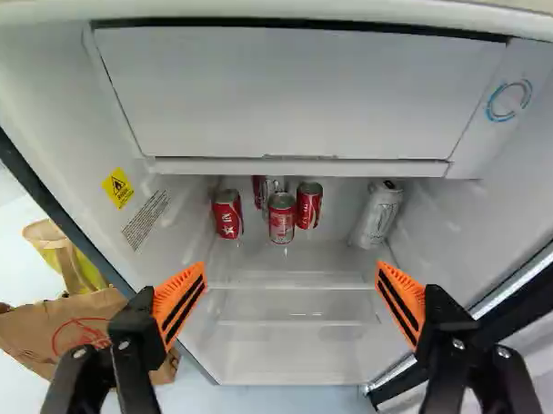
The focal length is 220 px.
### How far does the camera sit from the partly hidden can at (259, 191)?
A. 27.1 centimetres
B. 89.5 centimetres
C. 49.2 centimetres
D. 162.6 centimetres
C. 49.2 centimetres

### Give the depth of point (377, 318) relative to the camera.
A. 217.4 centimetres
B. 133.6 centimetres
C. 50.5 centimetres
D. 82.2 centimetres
C. 50.5 centimetres

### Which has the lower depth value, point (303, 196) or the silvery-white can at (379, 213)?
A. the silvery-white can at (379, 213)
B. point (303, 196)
A. the silvery-white can at (379, 213)

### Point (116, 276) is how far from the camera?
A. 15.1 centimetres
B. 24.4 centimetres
B. 24.4 centimetres

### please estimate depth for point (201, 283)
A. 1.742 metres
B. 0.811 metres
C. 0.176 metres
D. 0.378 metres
C. 0.176 metres

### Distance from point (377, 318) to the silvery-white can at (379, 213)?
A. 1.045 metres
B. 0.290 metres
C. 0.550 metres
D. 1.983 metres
B. 0.290 metres

